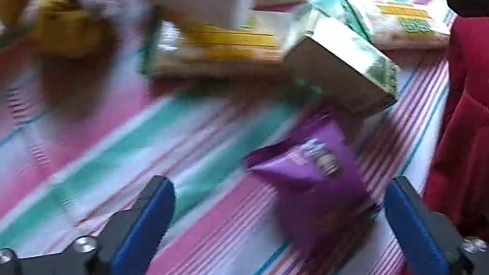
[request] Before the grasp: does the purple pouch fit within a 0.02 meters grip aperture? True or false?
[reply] False.
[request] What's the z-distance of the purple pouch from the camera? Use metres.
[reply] 0.141 meters.
